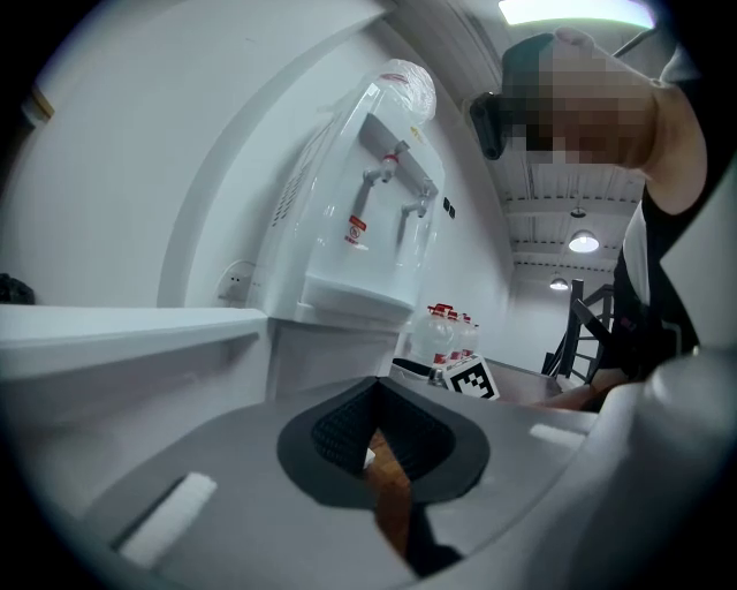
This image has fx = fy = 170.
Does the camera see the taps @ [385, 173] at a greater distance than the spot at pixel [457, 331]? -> no
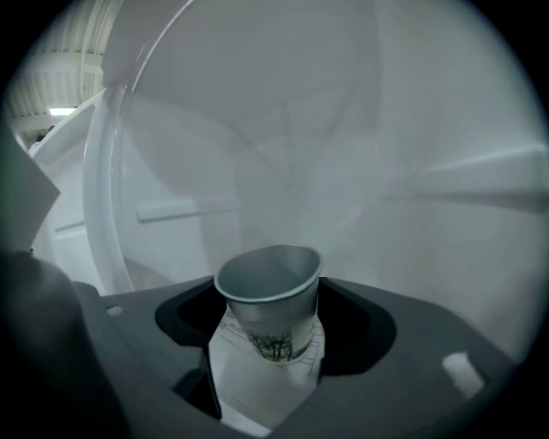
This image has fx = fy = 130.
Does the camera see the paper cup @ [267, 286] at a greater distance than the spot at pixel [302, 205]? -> no
